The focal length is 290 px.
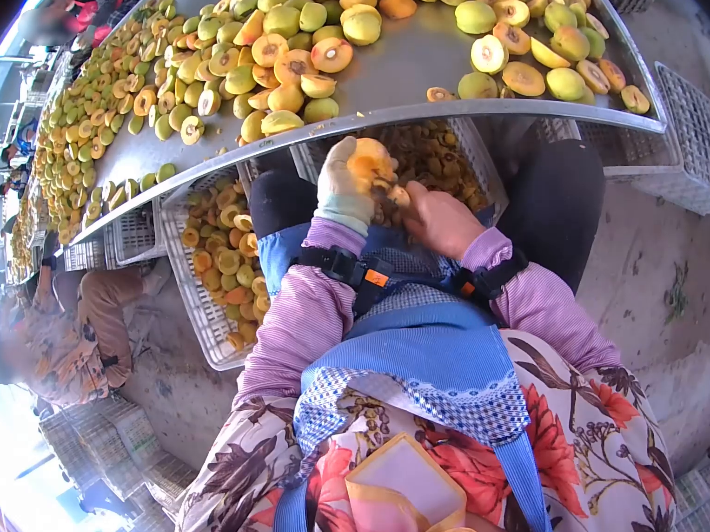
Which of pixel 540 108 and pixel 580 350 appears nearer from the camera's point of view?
pixel 580 350

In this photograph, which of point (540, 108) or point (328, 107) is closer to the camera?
point (540, 108)

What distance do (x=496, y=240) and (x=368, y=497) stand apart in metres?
0.270

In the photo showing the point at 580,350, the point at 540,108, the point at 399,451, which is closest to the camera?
the point at 399,451

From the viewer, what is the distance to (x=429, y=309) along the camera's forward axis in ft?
1.016

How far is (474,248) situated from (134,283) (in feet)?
3.954

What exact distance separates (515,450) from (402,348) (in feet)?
0.380

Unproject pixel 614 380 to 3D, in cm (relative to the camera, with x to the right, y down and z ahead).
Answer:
(23.3, 9.9, 16.0)

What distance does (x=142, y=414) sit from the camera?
4.331 feet

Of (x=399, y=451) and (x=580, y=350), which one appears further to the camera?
(x=580, y=350)

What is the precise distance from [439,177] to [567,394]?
51.9 cm

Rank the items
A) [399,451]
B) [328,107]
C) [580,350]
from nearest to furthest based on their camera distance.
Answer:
1. [399,451]
2. [580,350]
3. [328,107]

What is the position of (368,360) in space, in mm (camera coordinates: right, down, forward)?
(10, 67, 196)

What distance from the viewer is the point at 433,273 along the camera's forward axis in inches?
16.04

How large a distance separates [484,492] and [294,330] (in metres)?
0.229

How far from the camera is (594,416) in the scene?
130mm

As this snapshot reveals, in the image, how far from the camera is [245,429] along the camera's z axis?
189 millimetres

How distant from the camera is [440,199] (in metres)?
0.311

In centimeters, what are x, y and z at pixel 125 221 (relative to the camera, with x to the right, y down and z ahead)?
(-95.7, -20.2, 90.1)

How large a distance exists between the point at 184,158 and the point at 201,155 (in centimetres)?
5.5

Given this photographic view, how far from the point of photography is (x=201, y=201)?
75.0 cm

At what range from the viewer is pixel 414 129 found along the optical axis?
613mm

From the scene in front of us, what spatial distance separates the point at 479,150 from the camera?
1.504 ft
